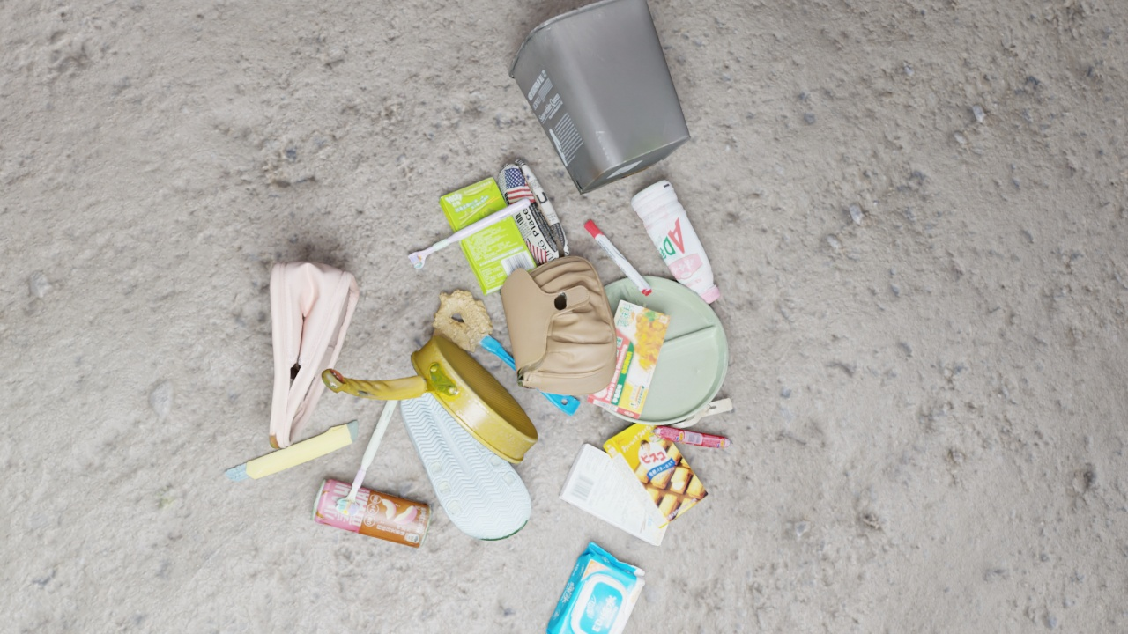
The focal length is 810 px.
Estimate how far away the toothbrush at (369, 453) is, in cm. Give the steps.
Edge pixels: (396, 400), (340, 512)
Physical size across the line of sight ≈ 16.4 cm
Size in the image = √((396 - 340)² + (512 - 400)²) = 125 px
Depth = focal length × physical size / size in the image = 810 × 16.4 / 125 = 106.3 cm
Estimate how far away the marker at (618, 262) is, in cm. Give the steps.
Edge pixels: (585, 221), (650, 294)
Physical size across the line of sight ≈ 14.5 cm
Size in the image = √((650 - 585)² + (294 - 221)²) = 98 px
Depth = focal length × physical size / size in the image = 810 × 14.5 / 98 = 119.8 cm
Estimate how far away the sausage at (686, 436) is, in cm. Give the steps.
Edge pixels: (653, 431), (729, 444)
Physical size across the line of sight ≈ 11.2 cm
Size in the image = √((729 - 653)² + (444 - 431)²) = 77 px
Depth = focal length × physical size / size in the image = 810 × 11.2 / 77 = 117.8 cm
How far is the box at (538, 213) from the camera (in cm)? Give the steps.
Edge pixels: (510, 163), (555, 258)
Physical size across the line of sight ≈ 15.3 cm
Size in the image = √((555 - 510)² + (258 - 163)²) = 105 px
Depth = focal length × physical size / size in the image = 810 × 15.3 / 105 = 118.0 cm
